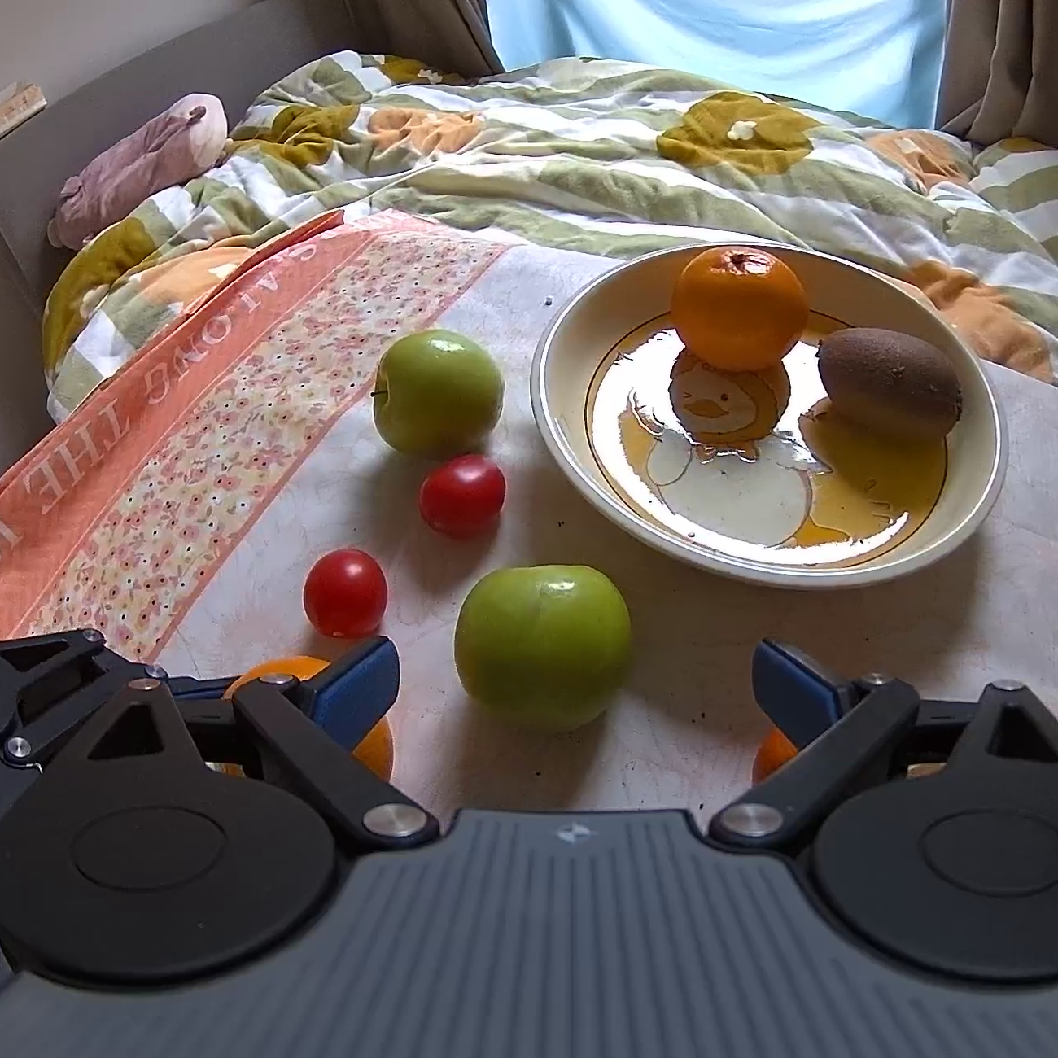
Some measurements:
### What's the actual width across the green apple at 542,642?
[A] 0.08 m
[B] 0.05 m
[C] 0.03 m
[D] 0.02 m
B

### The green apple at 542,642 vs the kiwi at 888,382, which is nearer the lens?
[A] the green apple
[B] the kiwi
A

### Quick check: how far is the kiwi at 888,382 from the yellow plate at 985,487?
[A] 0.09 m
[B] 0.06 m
B

